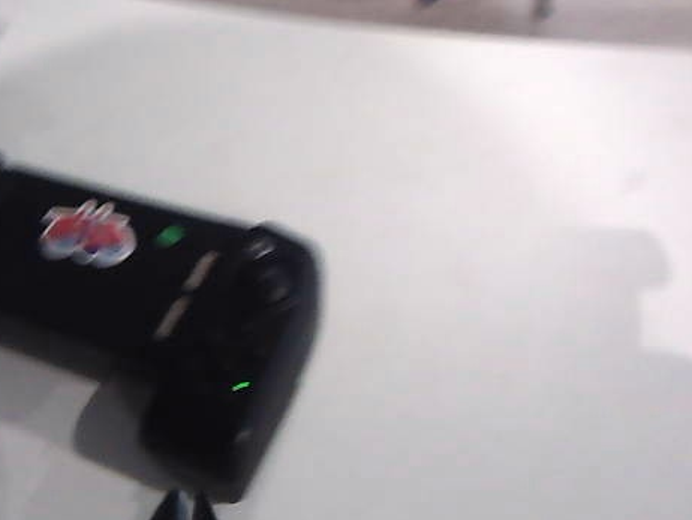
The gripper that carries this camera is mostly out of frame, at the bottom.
1. Would the tool's pointing direction hit within 40 millimeters of the controller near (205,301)?
No
2. Distance from the jaw tips to the controller along the approach axis? Reply in plain English.
154 millimeters along the approach axis.
